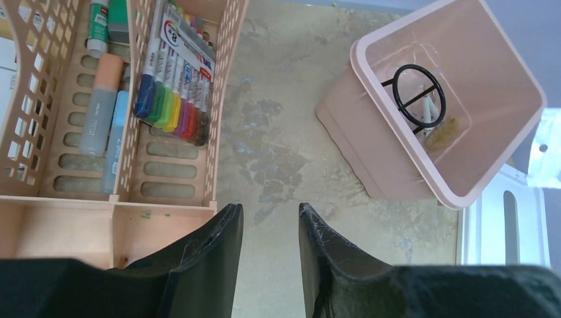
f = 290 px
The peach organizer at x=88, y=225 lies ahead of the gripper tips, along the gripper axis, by 0.05 meters.
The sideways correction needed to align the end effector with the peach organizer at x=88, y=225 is 0.18 meters to the left.
